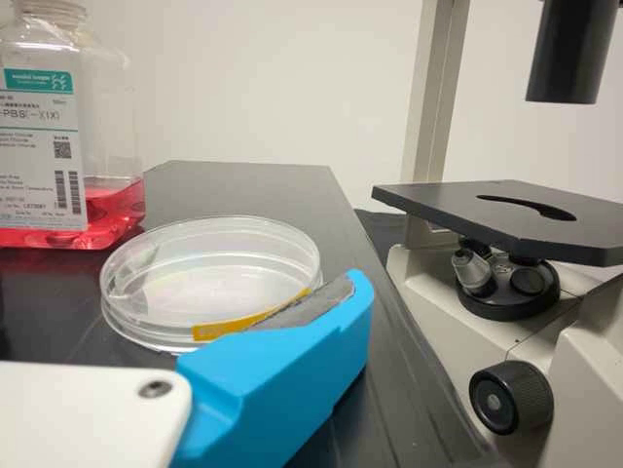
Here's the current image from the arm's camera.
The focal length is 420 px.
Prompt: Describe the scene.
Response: A clear round petri dish sits on a black bench, with a blue gripper finger in front of it. A labelled bottle holding some red liquid stands on the left, and a microscope with a black stage is on the right. The wall behind is plain and pale.

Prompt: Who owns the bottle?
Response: The photo can't tell me who owns the bottle.

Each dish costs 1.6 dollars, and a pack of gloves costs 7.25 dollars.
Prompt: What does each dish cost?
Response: 1.6 dollars

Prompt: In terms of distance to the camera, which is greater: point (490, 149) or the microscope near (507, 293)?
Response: Of point (490, 149) and the microscope near (507, 293), the camera is farther from point (490, 149).

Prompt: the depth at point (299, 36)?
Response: As far as I can tell, point (299, 36) is 87.8 cm from the camera.

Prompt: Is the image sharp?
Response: Fairly, but a little soft

